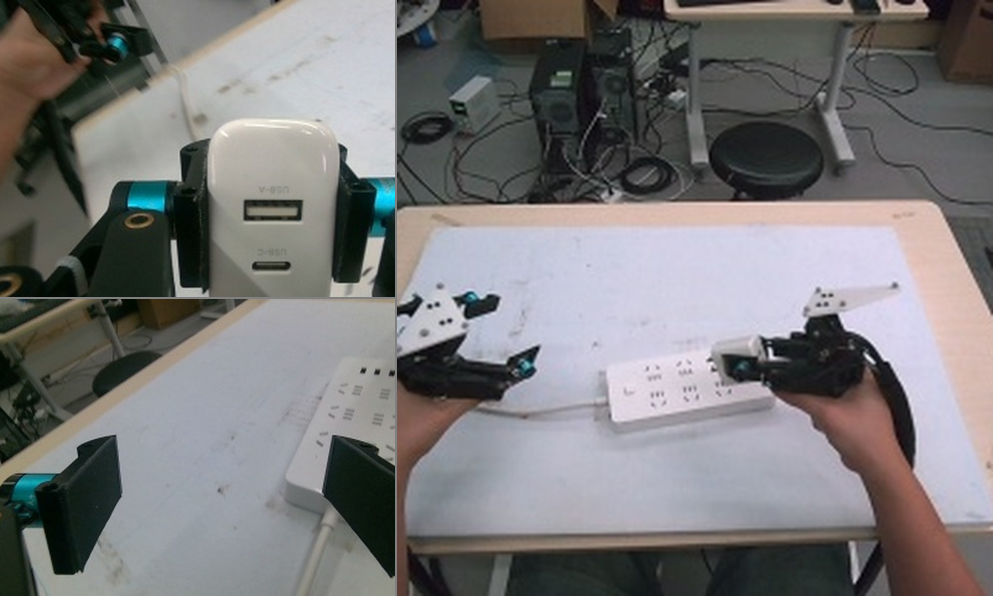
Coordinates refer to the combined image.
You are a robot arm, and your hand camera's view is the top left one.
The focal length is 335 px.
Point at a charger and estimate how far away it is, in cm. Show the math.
Pixel: (272, 223)
Endpoints: (211, 222), (334, 225)
Size in the image = √((334 - 211)² + (225 - 222)²) = 123 px
Physical size ≈ 3.3 cm
Distance from the camera = focal length · physical size / size in the image = 335 · 3.3 / 123 = 9.0 cm
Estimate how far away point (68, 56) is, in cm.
26.8
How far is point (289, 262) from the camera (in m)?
0.092
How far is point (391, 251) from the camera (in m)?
0.075
